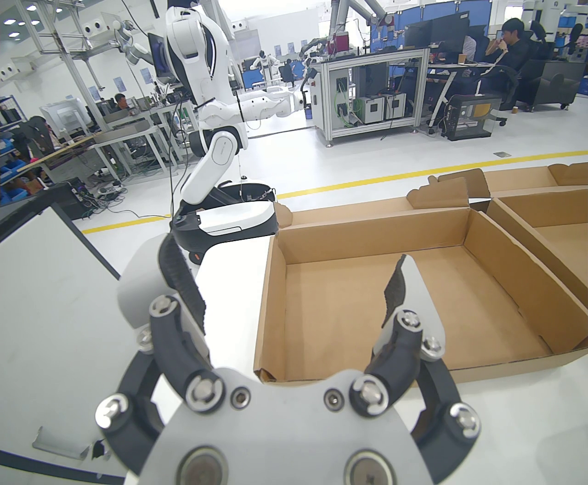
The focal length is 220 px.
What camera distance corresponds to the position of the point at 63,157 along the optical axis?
269.4cm

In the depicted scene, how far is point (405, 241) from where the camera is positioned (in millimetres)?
356

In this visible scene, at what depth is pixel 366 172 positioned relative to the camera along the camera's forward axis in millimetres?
2149

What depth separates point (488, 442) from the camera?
6.73 inches

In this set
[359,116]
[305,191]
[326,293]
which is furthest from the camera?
[359,116]

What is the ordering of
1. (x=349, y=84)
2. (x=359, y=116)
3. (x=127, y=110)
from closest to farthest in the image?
1. (x=349, y=84)
2. (x=359, y=116)
3. (x=127, y=110)

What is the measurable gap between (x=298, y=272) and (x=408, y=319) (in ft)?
0.947

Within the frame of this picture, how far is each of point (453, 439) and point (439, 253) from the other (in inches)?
13.95

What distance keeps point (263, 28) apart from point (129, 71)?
2694 mm

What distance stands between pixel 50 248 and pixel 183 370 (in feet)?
1.679

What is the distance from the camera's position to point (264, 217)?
4.363 ft

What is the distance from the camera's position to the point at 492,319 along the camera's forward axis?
251 mm

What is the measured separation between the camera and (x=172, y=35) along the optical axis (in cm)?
77.1

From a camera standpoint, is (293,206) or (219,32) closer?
(219,32)

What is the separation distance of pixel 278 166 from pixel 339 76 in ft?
4.111

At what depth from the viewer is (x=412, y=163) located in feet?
7.037

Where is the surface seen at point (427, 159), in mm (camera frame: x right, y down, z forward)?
(1416, -866, 2149)

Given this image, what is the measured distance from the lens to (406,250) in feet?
1.190

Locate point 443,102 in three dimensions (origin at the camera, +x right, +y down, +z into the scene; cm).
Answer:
(190.3, -174.2, 251.8)

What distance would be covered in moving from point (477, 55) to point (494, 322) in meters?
3.538

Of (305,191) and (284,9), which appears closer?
(305,191)

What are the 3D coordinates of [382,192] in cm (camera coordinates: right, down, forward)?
(81.0, -44.6, 183.0)

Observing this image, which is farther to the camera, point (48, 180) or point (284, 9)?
point (284, 9)
